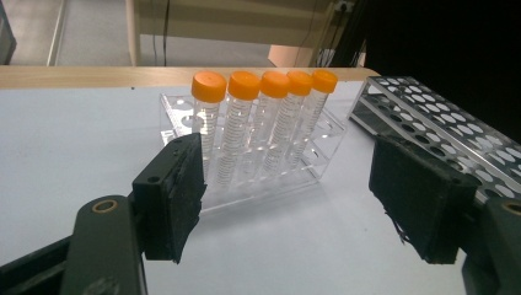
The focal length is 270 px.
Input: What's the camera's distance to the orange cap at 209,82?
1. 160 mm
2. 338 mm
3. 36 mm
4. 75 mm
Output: 1
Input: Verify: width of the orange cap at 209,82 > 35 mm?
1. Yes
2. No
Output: 2
